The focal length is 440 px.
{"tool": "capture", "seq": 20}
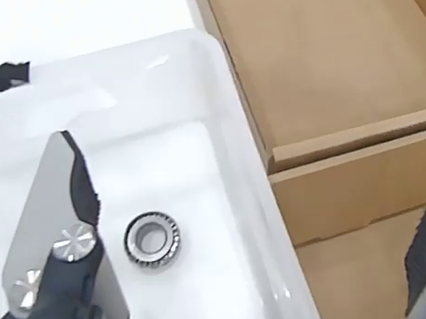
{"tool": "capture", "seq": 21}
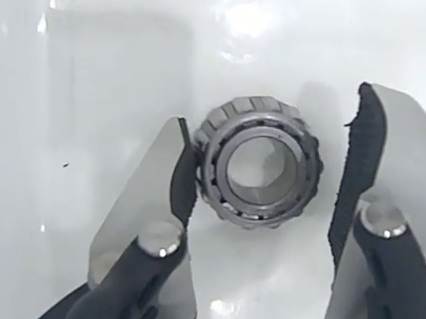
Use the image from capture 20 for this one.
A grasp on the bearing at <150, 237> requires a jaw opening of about 38 millimeters.
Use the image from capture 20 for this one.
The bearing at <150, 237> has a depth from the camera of 307 millimeters.
